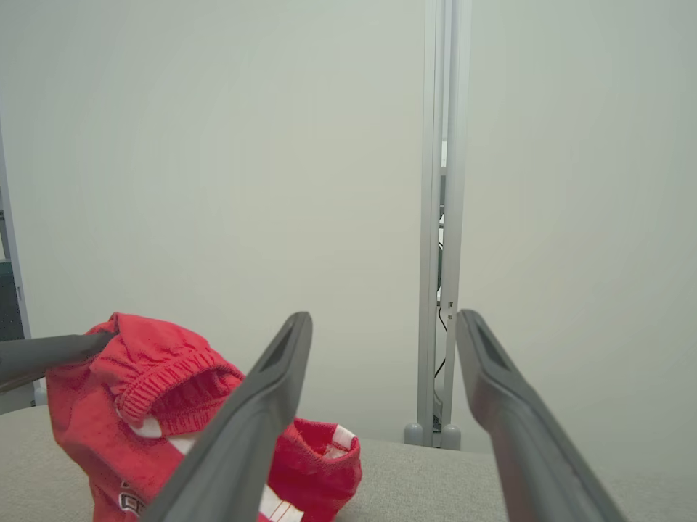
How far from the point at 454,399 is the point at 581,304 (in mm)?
303

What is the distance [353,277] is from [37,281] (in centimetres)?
78.9

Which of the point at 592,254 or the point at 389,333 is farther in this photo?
the point at 389,333

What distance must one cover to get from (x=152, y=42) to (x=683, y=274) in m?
1.11

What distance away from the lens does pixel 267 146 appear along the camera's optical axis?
736 mm

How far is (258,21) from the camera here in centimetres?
70.2

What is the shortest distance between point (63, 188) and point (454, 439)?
1.02m

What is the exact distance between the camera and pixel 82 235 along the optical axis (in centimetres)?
86.1

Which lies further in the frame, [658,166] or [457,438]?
[457,438]

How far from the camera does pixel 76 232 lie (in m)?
0.86

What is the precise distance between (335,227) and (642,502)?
602 millimetres

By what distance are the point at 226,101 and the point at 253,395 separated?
78.4 cm

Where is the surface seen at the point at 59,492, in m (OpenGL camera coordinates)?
(-0.295, -0.238, -0.375)

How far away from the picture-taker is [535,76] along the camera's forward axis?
0.60m

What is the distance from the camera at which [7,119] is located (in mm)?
860

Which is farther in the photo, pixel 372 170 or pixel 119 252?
pixel 119 252

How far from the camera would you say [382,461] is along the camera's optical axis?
16.59 inches

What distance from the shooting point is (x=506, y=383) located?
0.08 m

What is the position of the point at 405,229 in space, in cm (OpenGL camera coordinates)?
(11.1, 6.1, -69.5)

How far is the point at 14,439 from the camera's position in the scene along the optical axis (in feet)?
1.60

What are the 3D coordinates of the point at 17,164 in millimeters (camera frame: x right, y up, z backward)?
(-781, 227, -876)
